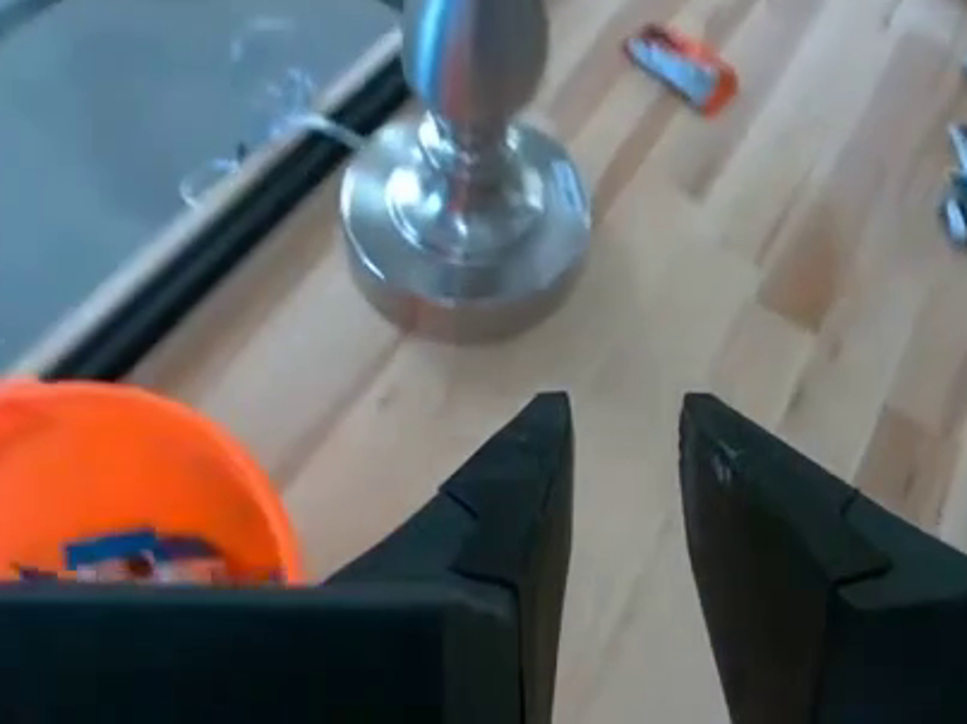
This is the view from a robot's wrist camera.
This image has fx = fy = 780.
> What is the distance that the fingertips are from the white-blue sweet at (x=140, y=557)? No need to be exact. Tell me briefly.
It's 25 cm.
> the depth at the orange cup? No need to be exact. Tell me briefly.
I'd say 26 cm.
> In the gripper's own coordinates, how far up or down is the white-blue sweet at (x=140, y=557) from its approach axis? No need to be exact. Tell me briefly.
Shift 13 cm down.
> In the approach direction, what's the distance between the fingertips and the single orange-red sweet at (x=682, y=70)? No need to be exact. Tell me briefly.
Still 42 cm.
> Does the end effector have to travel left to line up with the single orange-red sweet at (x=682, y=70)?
nope
